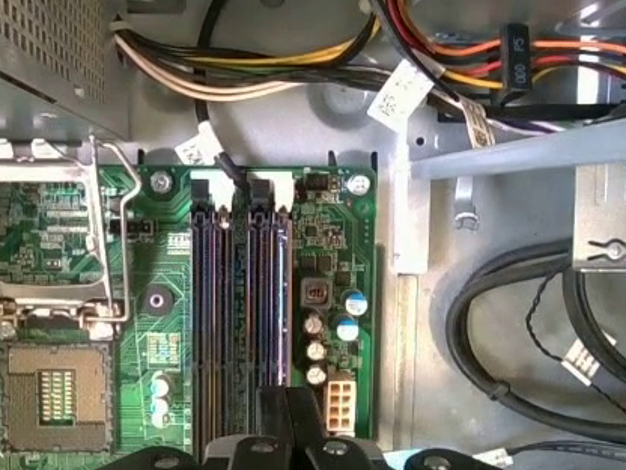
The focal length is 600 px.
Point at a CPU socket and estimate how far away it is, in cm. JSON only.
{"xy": [56, 395], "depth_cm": 22.2}
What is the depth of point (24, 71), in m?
0.11
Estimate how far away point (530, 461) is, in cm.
23.7
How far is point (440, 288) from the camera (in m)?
0.24
